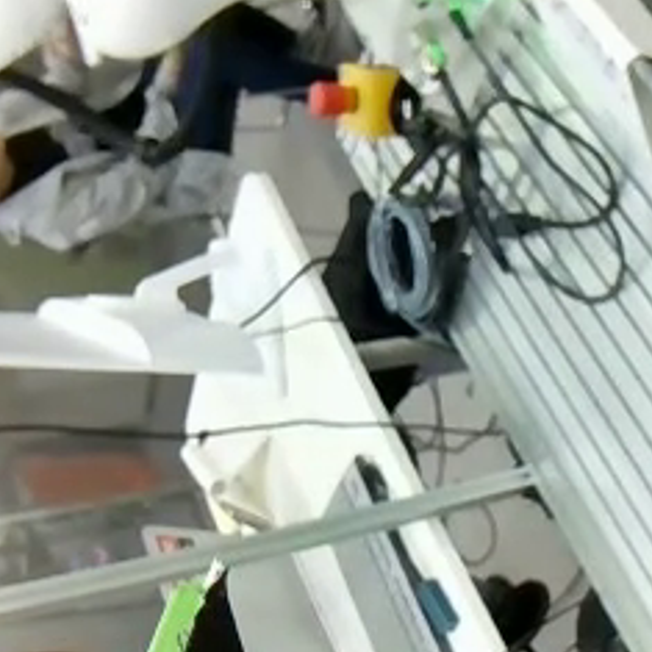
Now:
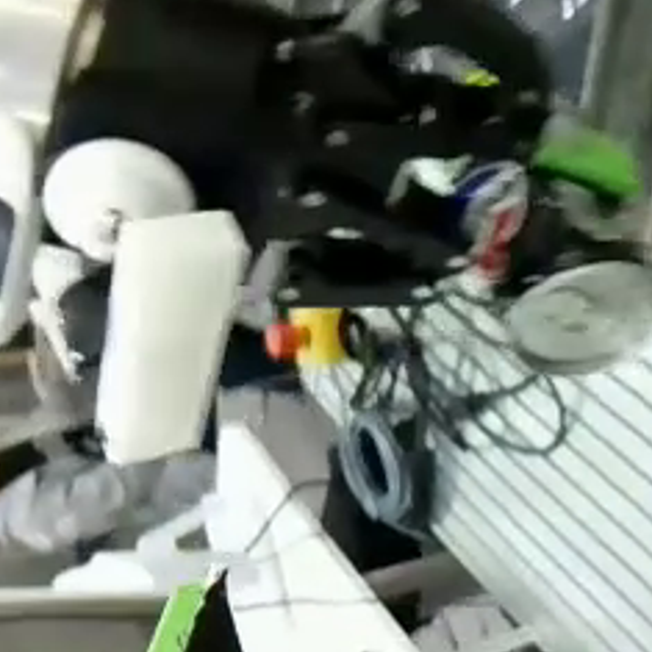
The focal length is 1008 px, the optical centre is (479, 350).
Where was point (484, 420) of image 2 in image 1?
[531, 244]
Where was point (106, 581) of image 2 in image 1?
[101, 334]
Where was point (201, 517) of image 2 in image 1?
[207, 266]
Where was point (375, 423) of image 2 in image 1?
[412, 215]
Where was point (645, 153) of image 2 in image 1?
out of view
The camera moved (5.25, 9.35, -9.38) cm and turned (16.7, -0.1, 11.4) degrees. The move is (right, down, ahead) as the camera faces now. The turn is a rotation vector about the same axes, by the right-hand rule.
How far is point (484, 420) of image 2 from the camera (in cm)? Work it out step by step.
Match in image 1: (531, 244)
Lens distortion: small
With the camera's turn undone = (531, 244) rotated by (-16.7, 0.1, -11.4) degrees = (541, 530)
Disparity in y = 530 − 420 = 110 px
Pixels from centre = 530 − 350 = 180 px
Depth = (focal length × move down − pixels from centre × move ahead) ÷ disparity = (1008 × 9.35 − 180 × (-9.38)) ÷ 110 = (9424.8 − (-1688.4)) ÷ 110 = 11113.2 ÷ 110 = 101.0 cm
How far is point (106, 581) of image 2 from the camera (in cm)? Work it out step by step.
Match in image 1: (101, 334)
Lens distortion: too large to triangulate
Depth ≈ 110.4 cm
